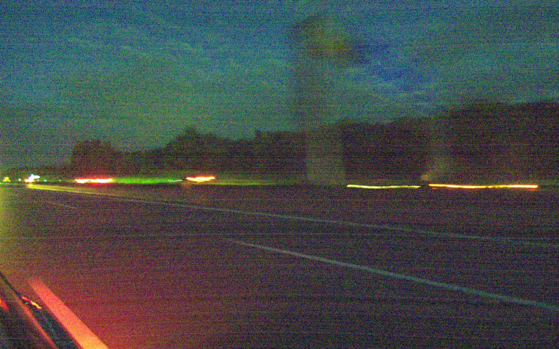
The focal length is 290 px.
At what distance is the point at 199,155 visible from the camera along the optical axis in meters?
58.4

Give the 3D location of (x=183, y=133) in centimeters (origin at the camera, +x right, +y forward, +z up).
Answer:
(-1979, 6304, 854)

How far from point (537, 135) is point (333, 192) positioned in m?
28.9

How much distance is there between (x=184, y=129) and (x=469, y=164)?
52.9 m

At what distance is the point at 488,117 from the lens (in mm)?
28982

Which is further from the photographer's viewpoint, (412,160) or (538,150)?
(412,160)

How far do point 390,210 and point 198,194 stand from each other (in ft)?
34.3

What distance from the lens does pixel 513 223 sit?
7.10m

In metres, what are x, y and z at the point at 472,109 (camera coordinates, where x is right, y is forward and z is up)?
(21.05, 31.04, 6.64)

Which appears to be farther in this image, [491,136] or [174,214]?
[491,136]

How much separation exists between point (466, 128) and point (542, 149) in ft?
21.7

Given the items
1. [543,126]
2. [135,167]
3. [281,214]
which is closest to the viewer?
[281,214]

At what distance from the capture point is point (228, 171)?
2124 inches

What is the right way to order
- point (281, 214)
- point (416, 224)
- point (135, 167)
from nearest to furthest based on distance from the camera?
point (416, 224), point (281, 214), point (135, 167)

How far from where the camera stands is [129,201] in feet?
61.7

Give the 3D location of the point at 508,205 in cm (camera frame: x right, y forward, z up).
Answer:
(583, 726, -79)

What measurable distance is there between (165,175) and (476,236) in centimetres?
6740

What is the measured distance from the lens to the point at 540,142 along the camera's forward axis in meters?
27.9

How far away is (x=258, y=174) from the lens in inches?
1833

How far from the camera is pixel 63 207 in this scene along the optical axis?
15.4 metres

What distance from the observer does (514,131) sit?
1135 inches

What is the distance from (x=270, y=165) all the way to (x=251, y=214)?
1395 inches

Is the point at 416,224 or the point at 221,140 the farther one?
the point at 221,140
